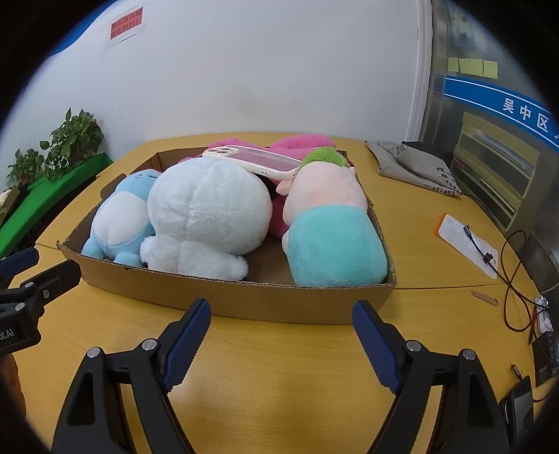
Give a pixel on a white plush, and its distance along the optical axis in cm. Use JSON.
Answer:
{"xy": [206, 216], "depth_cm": 20.7}

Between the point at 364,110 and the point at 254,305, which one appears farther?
the point at 364,110

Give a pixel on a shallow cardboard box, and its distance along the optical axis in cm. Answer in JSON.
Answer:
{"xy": [280, 304], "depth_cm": 19.8}

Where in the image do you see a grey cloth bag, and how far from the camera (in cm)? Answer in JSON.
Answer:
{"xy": [412, 164], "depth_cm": 54.2}

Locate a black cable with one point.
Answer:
(467, 233)

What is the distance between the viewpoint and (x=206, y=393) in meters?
0.167

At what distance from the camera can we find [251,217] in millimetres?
235

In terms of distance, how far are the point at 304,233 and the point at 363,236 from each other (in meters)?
0.057

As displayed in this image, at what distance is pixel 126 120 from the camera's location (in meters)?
0.793

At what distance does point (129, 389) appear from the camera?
15.2cm

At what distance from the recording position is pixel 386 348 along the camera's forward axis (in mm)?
72

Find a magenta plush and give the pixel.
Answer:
(304, 143)

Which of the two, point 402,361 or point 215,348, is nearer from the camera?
point 402,361

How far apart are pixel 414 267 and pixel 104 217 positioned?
477 millimetres

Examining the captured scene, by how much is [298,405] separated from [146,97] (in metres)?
1.226

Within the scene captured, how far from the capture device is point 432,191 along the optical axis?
20.23 inches

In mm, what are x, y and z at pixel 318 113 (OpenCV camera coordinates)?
(165, -545, 797)

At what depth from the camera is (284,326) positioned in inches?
9.14

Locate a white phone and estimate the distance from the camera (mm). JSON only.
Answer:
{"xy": [252, 160], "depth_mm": 271}

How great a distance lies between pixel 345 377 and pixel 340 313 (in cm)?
7.2

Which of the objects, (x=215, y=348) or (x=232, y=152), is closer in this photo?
(x=215, y=348)

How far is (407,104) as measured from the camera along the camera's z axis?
0.700m

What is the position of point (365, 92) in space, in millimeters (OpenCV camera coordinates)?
(364, -629, 704)
